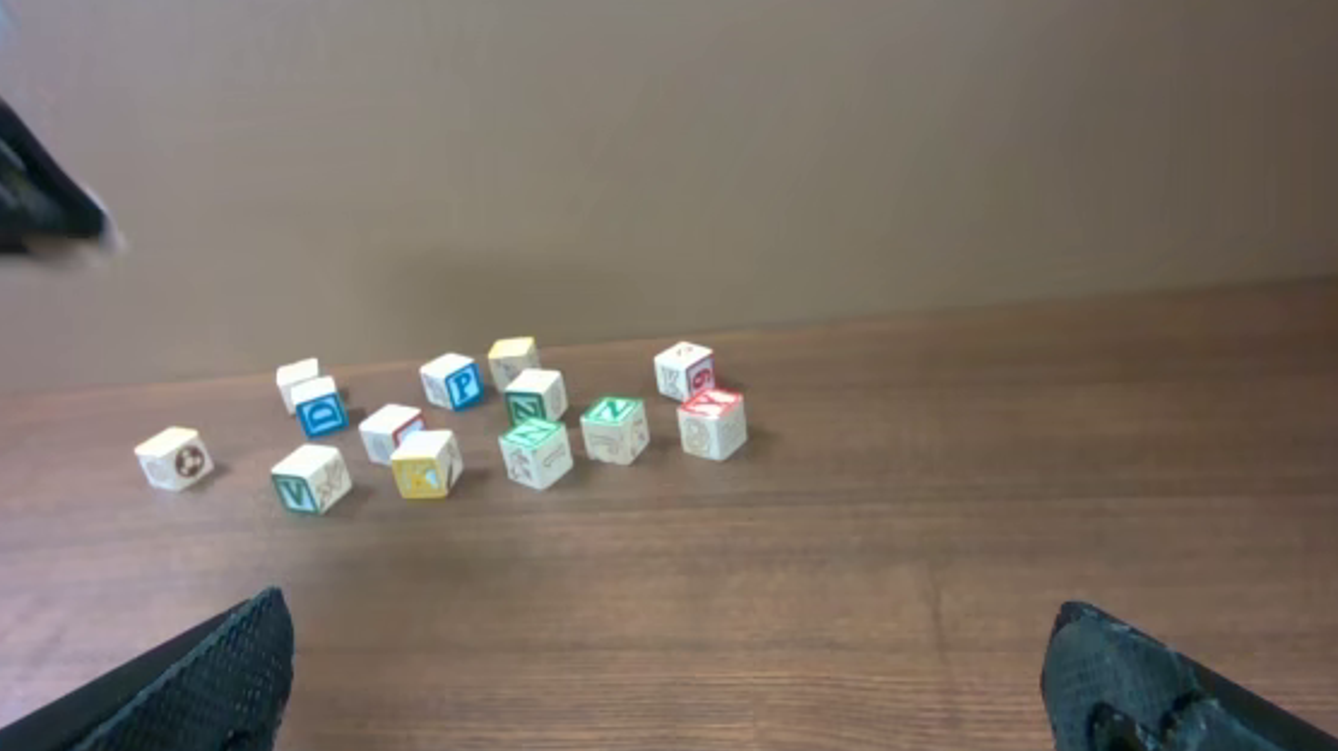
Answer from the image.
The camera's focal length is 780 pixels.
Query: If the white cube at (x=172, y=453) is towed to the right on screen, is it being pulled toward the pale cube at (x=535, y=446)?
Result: yes
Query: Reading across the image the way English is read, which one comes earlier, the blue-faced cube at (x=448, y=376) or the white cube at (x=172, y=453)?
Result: the white cube
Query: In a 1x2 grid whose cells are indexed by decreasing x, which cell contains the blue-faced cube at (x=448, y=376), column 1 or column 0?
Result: column 1
